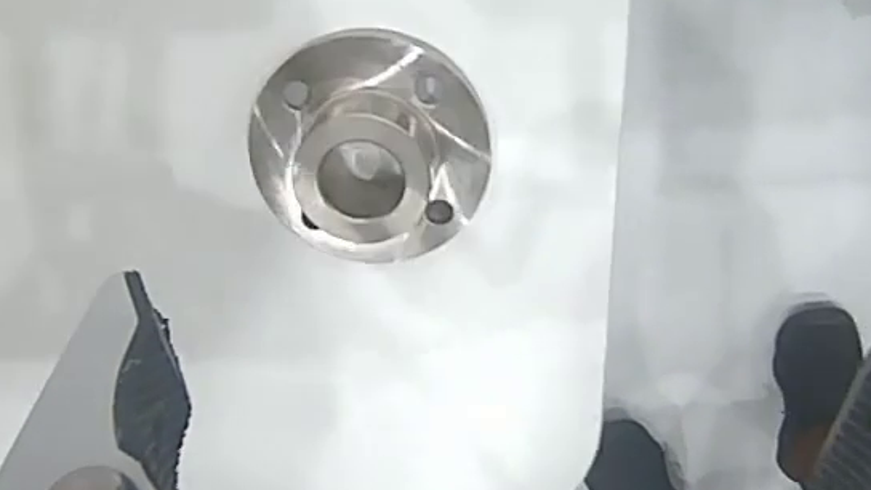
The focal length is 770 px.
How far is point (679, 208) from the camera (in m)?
0.869
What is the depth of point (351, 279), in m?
0.201
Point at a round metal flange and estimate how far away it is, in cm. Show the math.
Position in the image: (369, 133)
Opposite edges: (248, 145), (490, 145)
Size in the image = 490 - 248 = 242 px
Real size ≈ 5.5 cm
Distance = focal length * real size / size in the image = 770 * 5.5 / 242 = 17.5 cm
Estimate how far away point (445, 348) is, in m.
0.213
